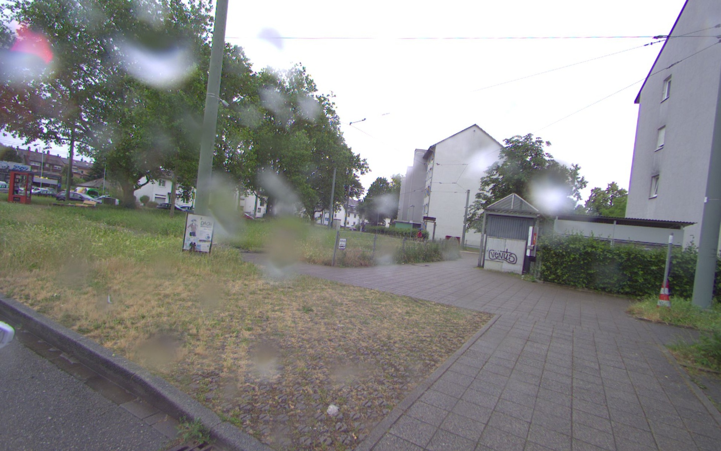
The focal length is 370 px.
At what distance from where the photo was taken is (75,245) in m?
7.38

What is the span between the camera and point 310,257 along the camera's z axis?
12315 millimetres

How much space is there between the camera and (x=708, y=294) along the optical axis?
8013 millimetres

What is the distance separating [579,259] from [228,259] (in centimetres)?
1069

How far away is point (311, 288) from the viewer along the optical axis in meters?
7.85

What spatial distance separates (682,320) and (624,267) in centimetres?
397

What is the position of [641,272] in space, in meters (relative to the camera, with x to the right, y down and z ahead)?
(8.36, 1.05, 11.07)

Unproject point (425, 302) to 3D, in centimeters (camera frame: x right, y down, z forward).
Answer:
(131, 133, 760)

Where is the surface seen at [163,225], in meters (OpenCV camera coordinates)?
(-9.19, -0.46, 17.12)

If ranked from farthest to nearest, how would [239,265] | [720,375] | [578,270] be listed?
[578,270]
[239,265]
[720,375]

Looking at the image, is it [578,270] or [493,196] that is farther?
[493,196]

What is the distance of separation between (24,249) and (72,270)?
3.70 ft

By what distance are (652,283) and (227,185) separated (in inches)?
1573

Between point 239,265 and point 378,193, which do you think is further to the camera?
point 378,193

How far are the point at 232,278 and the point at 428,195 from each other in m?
52.3

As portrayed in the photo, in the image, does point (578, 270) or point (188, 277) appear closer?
point (188, 277)

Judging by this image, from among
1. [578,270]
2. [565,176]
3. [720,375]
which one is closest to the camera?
[720,375]

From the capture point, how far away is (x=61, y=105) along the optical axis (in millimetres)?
30403

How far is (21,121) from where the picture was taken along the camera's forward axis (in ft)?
94.5

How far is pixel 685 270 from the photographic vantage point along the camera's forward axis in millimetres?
10650

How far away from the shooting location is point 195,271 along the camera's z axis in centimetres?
782

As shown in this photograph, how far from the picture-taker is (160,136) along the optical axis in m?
21.5

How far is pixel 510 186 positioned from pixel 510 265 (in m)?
26.0
